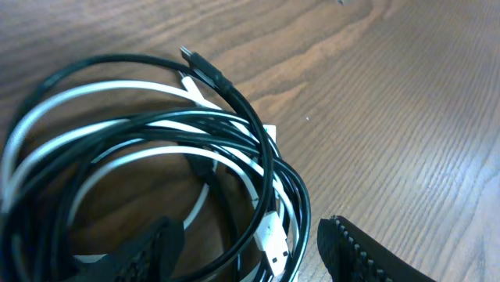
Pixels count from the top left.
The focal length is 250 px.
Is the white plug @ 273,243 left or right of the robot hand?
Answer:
Right
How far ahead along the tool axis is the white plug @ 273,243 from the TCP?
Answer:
0.4 in
